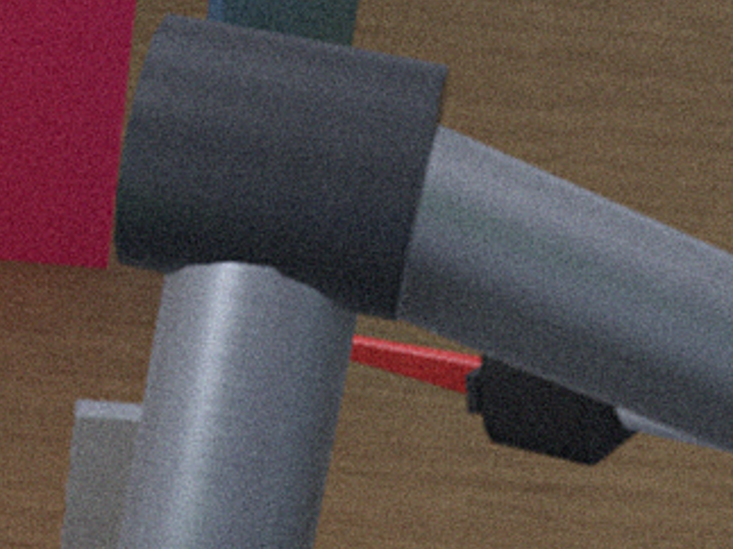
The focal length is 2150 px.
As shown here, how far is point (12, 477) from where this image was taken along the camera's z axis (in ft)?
9.269

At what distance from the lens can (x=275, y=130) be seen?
0.729 m

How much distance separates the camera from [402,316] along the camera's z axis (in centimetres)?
79.1

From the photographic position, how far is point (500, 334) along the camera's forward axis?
0.794 m

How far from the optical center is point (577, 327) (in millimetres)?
797
